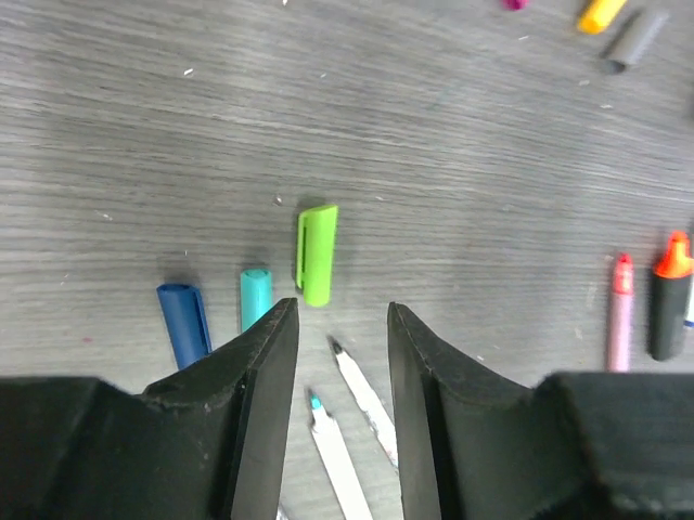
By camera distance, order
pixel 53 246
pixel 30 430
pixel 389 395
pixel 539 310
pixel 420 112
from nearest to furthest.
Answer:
pixel 30 430
pixel 53 246
pixel 420 112
pixel 389 395
pixel 539 310

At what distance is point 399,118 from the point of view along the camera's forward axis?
0.177 m

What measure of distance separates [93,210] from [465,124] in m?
0.154

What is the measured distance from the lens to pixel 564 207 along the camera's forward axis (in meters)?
0.229

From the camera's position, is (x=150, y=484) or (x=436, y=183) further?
(x=436, y=183)

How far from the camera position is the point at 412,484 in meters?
0.090

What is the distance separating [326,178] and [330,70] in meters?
0.040

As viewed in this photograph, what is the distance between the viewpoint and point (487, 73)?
186mm

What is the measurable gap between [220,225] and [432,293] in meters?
0.107

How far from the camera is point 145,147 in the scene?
0.474ft

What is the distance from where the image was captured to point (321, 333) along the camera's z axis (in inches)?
7.64

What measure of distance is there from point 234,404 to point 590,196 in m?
0.235

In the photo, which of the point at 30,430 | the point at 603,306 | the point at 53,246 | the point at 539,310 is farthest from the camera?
the point at 603,306

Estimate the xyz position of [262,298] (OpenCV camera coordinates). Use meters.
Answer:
(-0.033, 0.015, 0.168)

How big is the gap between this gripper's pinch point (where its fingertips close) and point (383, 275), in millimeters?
52

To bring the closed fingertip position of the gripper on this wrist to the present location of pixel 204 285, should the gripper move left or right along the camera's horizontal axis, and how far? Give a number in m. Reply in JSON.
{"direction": "left", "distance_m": 0.054}

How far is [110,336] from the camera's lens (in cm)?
15.8

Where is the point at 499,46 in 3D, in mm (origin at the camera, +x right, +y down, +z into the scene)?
(67, -94, 185)

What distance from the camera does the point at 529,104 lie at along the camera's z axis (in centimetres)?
20.0

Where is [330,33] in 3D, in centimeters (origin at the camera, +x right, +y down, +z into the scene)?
(-0.6, -8.5, 15.6)

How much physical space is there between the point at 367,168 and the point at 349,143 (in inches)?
0.51

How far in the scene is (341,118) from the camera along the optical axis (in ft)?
0.550

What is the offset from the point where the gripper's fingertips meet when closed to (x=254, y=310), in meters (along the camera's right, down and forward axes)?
(-0.035, 0.003, 0.020)

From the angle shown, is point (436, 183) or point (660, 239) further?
point (660, 239)

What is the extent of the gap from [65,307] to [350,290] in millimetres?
111

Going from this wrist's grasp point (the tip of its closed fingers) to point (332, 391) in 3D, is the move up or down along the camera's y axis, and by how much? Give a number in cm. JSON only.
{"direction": "down", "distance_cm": 4.6}

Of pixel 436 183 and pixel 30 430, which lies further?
pixel 436 183
